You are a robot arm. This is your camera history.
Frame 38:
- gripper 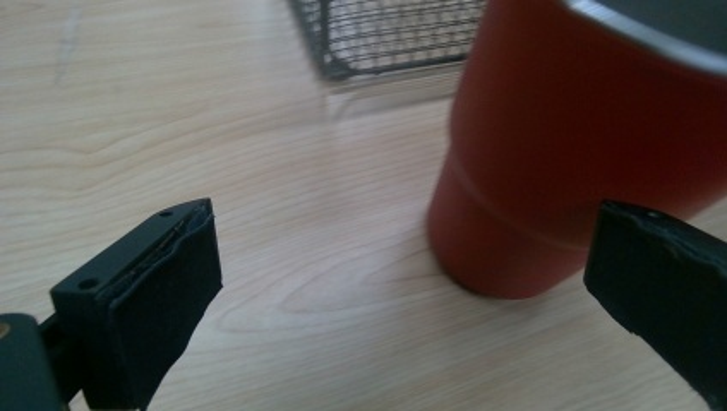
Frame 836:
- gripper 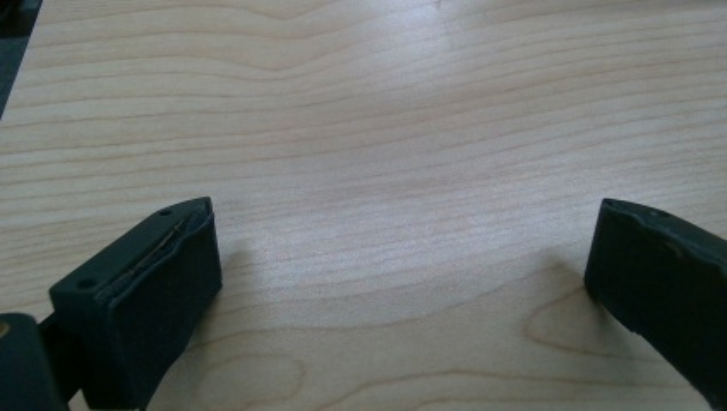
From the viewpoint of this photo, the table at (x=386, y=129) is 115 mm away.
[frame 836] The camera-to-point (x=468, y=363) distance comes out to 88 mm.
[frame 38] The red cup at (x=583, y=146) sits 91 mm from the camera.
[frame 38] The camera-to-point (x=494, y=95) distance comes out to 104 mm.
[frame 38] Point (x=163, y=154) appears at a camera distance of 207 mm.
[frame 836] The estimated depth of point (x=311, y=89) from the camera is 121 mm.
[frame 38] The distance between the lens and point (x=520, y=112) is 98 mm.
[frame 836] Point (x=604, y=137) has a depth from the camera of 114 mm.
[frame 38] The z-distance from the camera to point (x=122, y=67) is 244 mm.
